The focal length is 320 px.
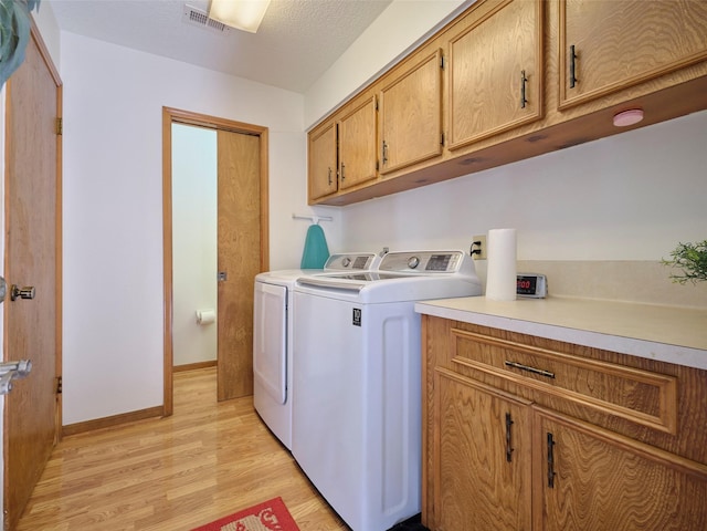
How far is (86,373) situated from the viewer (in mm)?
2027

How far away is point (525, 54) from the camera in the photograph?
1.14 meters

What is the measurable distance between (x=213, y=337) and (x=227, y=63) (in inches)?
97.2

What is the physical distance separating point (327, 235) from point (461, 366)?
198cm

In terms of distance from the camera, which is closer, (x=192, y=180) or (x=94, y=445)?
(x=94, y=445)

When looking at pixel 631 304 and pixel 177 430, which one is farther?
pixel 177 430

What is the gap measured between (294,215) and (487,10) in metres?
1.89

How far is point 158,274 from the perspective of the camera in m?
2.24

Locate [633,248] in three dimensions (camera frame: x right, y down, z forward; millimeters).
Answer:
(1026, -63, 1169)

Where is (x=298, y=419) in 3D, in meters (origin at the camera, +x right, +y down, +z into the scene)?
(-0.28, 0.78, 1.62)

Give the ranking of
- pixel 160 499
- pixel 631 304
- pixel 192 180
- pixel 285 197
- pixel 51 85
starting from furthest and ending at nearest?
pixel 192 180 → pixel 285 197 → pixel 51 85 → pixel 160 499 → pixel 631 304

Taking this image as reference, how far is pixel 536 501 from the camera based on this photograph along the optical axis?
34.2 inches

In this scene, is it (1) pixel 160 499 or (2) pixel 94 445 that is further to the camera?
(2) pixel 94 445

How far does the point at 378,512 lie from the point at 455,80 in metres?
1.78

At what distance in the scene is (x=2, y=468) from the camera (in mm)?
1176

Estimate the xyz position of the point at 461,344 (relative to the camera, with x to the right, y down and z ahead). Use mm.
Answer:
(366, 268, 1085)

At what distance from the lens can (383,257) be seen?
198 centimetres

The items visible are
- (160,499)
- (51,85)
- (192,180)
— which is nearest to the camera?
(160,499)

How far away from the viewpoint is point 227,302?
2543 mm

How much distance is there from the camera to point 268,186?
263 centimetres

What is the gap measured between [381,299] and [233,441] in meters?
1.43

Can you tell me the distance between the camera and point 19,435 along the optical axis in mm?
1350

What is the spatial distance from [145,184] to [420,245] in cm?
191
